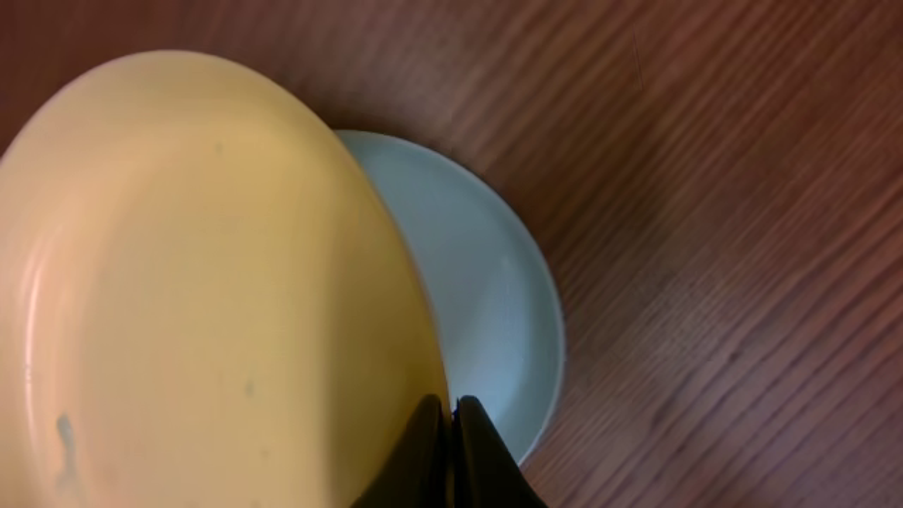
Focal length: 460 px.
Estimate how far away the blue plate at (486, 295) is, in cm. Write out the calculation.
Actual size ≈ 14.3 cm
Edges: (420, 146), (541, 435)
Apparent size = √((541 - 420)² + (435 - 146)²) = 313 px
Distance from the camera = focal length × actual size / apparent size = 460 × 14.3 / 313 = 21.0 cm
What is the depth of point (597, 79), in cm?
18.8
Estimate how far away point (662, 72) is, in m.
0.18
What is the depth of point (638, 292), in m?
0.21
